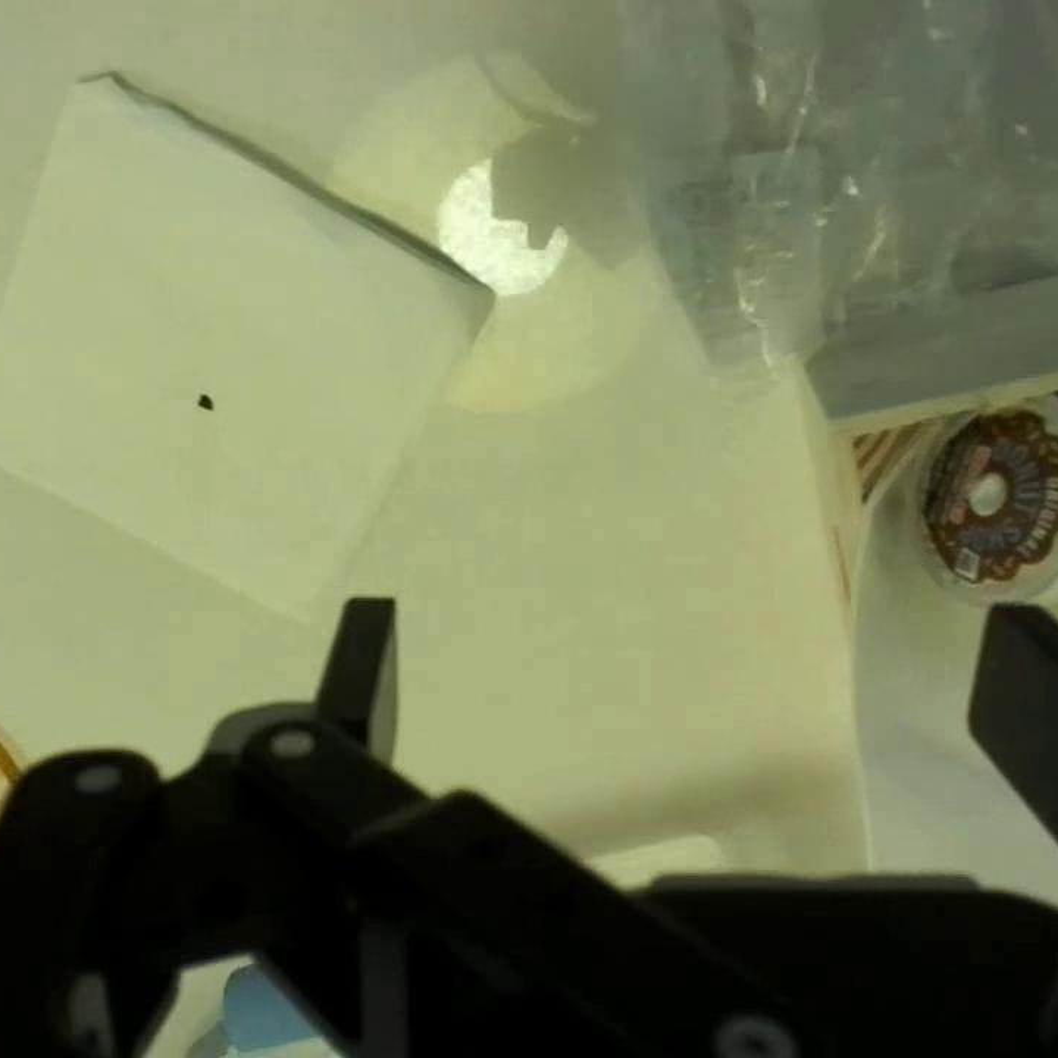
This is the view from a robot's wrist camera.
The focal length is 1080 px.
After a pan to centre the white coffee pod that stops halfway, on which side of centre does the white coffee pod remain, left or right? Right
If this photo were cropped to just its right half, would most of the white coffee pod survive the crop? Yes
